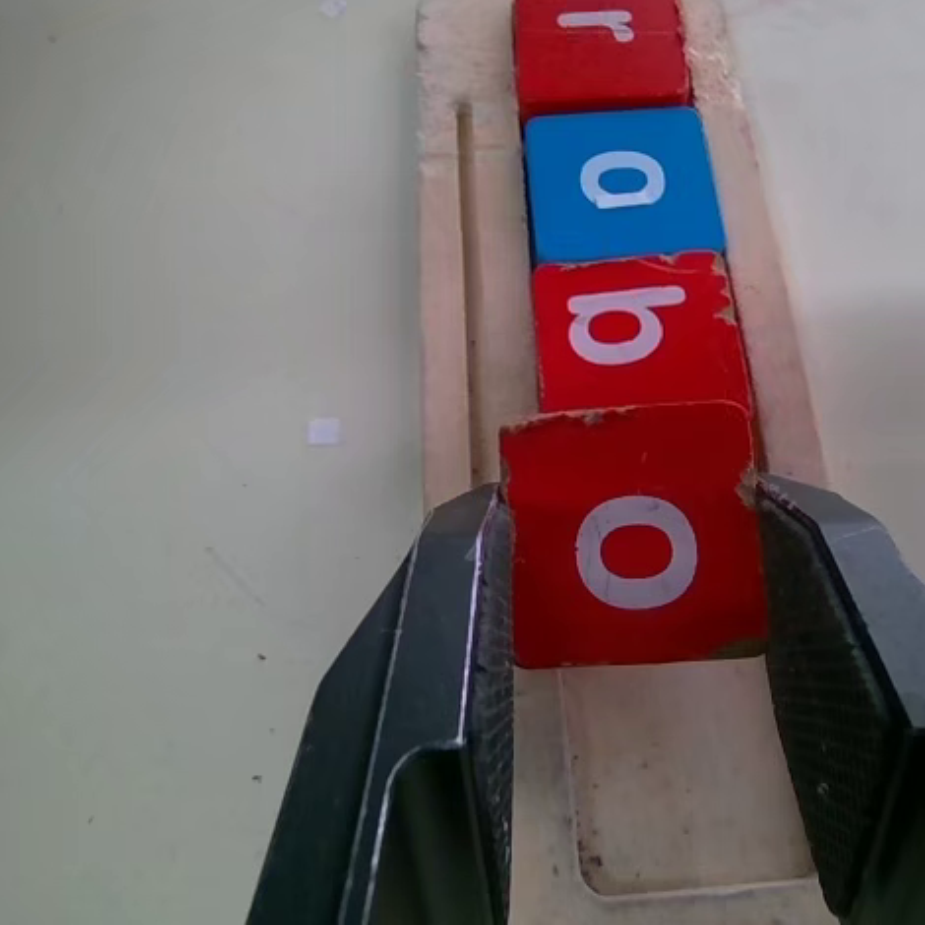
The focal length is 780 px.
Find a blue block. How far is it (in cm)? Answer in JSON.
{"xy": [599, 166], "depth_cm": 13.2}
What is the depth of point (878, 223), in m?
0.14
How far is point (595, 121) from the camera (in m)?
0.14
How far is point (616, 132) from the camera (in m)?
0.14
